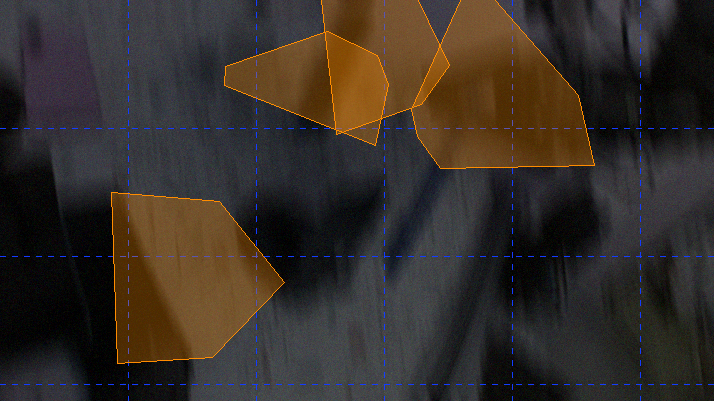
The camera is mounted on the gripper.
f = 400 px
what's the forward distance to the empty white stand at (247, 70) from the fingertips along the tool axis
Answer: 31.2 centimeters.
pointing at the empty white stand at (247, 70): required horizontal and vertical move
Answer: 8.2 centimeters to the left and 0.3 centimeters up.
